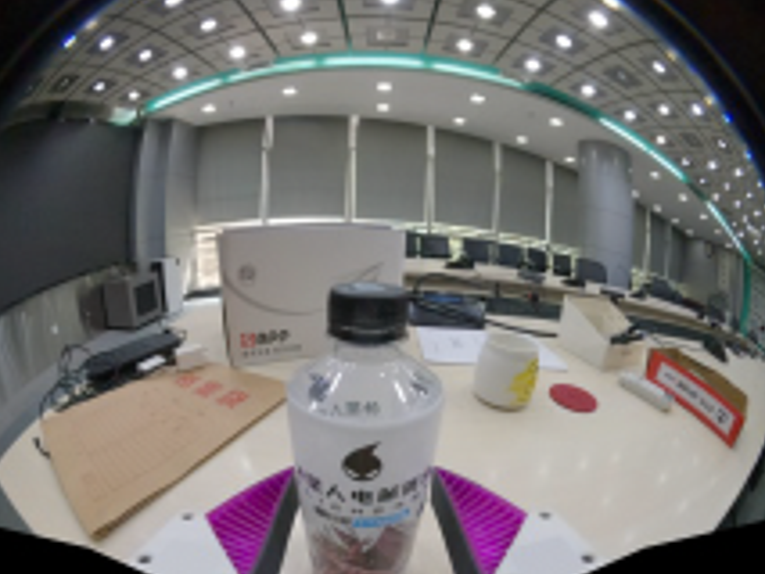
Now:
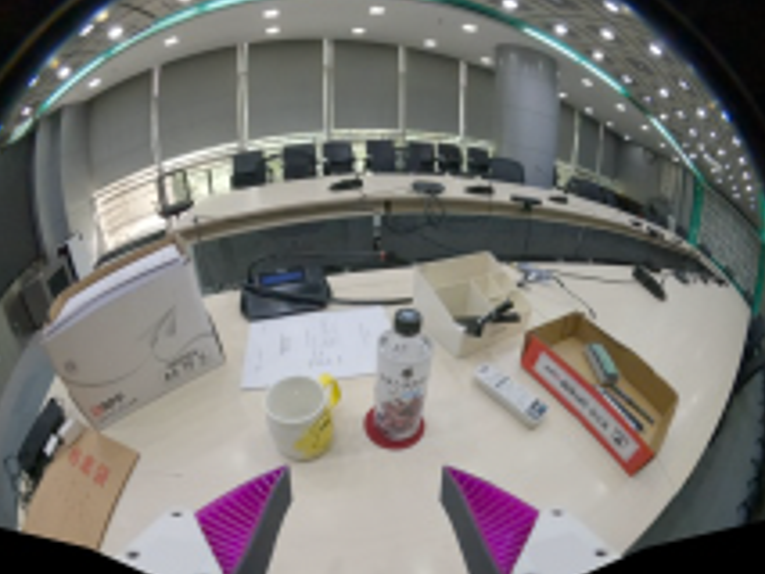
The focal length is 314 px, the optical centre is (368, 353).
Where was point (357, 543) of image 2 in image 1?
[577, 471]
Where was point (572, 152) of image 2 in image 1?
[644, 256]
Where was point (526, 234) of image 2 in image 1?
hidden
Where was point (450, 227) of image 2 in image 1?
hidden
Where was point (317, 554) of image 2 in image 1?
[544, 480]
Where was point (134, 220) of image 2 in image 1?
hidden
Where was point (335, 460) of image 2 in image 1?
[535, 414]
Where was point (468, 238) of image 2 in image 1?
hidden
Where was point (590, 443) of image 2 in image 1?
[702, 426]
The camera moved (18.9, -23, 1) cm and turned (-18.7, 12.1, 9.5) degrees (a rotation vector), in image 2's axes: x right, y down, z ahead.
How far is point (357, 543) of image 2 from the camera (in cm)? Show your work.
Match in image 1: (577, 471)
Lens distortion: too large to triangulate
Estimated depth ≈ 32.3 cm
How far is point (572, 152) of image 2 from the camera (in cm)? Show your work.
Match in image 1: (644, 256)
Lens distortion: too large to triangulate
Estimated depth ≈ 468.9 cm
